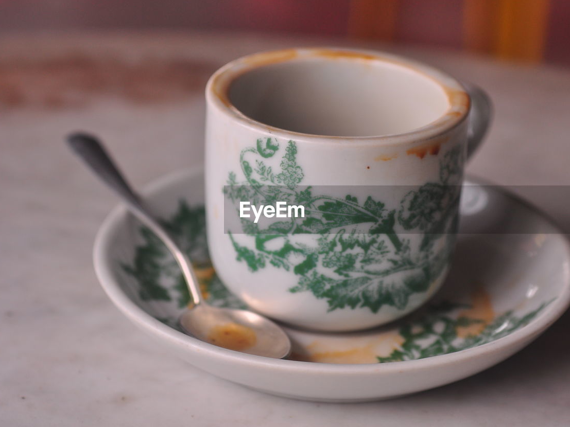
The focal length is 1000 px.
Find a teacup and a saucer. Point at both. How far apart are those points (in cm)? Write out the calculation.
Teacup: at (336, 182), depth ~ 27.1 cm
Saucer: at (371, 359), depth ~ 29.2 cm
Offset across the image ~ 5.2 cm
Depth offset = 29.2 - 27.1 = 2.1 cm
Total distance = sqrt(offset across the image**2 + depth offset**2) = sqrt(5.2**2 + 2.1**2) = 5.6 cm
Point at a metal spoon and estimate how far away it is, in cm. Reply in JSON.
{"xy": [202, 313], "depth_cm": 30.1}
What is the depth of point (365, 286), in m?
0.285
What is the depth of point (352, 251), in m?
0.280
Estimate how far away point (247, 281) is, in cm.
29.3
